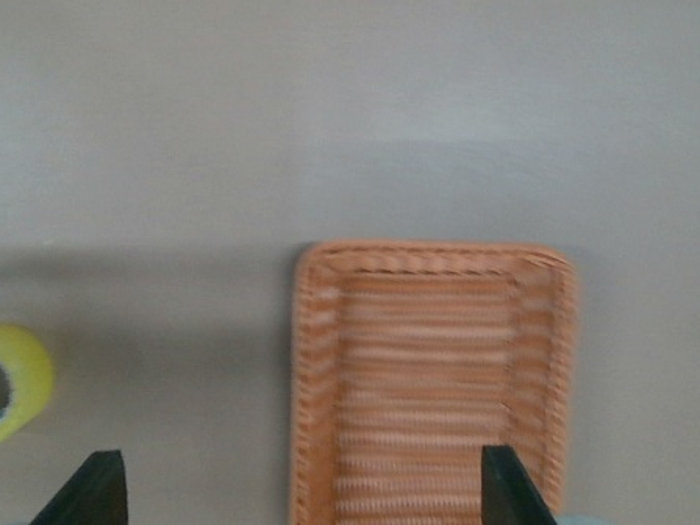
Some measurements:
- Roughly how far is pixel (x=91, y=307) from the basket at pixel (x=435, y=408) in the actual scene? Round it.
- 35 centimetres
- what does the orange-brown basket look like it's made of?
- it looks like woven plastic or wicker.
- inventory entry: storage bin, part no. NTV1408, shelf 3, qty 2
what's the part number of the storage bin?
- the part number is NTV1408.
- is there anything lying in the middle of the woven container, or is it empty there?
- looks empty there
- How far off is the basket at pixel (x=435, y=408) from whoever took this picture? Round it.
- 60 centimetres
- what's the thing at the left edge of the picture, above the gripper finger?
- a yellow roll, maybe tape
